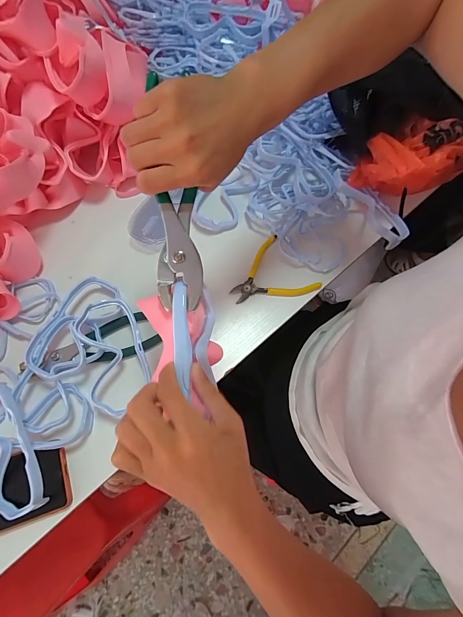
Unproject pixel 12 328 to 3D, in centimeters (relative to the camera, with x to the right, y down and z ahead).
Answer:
(-31.1, 2.9, 42.1)

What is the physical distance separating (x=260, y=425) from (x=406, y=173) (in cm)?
47.5

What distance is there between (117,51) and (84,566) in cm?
91.2

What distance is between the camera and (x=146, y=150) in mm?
244

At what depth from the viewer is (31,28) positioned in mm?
406

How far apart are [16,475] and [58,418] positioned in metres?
0.08

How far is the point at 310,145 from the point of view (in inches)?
20.36

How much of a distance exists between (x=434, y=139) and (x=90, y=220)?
1.711ft

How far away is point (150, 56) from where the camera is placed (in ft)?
1.80

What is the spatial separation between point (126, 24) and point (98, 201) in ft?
1.07

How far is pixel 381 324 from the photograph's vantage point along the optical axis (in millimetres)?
300

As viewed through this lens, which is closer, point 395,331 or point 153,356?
point 395,331

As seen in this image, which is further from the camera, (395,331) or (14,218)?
(14,218)

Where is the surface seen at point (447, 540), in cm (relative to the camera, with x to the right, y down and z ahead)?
(13.8, 15.0, 22.2)

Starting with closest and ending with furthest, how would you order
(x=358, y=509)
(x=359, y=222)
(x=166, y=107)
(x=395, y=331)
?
(x=166, y=107) → (x=395, y=331) → (x=358, y=509) → (x=359, y=222)

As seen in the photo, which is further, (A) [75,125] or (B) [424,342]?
(A) [75,125]

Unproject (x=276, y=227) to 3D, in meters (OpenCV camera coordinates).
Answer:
(0.067, -0.127, 0.507)

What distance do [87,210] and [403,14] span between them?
462 mm

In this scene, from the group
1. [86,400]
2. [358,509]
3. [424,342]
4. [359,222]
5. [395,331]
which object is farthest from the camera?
[359,222]

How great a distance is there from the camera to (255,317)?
46.0cm

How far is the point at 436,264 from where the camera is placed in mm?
277

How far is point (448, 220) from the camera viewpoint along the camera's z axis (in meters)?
1.51

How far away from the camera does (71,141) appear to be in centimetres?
48.5
